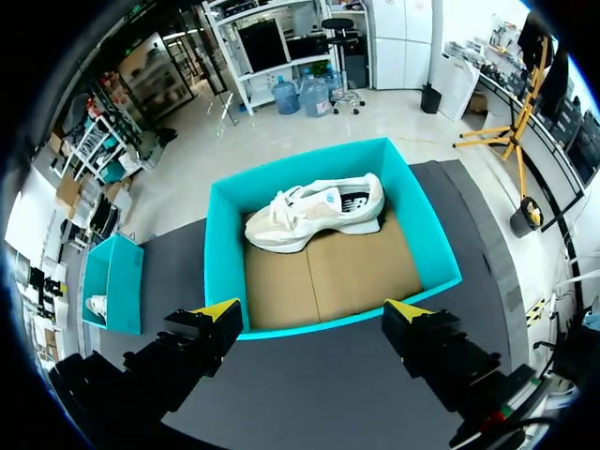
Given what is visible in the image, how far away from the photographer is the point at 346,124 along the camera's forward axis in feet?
5.792

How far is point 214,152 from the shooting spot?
6.379 feet

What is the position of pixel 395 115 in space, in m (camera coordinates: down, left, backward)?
(-1.257, -0.893, -1.750)

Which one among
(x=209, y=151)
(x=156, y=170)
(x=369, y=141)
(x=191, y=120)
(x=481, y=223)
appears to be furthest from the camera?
(x=191, y=120)

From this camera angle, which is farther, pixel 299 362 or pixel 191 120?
pixel 191 120

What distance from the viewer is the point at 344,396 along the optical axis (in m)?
0.274

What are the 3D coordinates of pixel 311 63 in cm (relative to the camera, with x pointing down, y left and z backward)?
(-206.8, 1.9, -177.7)

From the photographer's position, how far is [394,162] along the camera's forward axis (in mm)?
346

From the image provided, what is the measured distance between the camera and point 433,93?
150.5 cm

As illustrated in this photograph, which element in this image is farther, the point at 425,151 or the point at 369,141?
the point at 425,151

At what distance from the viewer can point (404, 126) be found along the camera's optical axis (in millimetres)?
1656

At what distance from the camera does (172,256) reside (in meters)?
0.472

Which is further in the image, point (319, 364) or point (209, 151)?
point (209, 151)

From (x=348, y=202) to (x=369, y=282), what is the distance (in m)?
0.164

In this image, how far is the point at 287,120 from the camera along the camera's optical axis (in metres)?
1.956

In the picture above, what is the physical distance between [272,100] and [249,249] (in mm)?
2407

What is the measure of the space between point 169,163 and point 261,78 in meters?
1.761

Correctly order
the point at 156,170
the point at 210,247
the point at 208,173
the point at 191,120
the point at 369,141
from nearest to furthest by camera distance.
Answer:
the point at 210,247
the point at 369,141
the point at 208,173
the point at 156,170
the point at 191,120

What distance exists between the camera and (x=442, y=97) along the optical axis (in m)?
1.573

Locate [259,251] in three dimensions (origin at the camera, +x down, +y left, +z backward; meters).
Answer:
(0.046, 0.121, -0.427)

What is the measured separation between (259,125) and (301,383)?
7.812 feet

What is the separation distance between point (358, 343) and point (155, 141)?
3.604 metres

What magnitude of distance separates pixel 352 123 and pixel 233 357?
80.86 inches
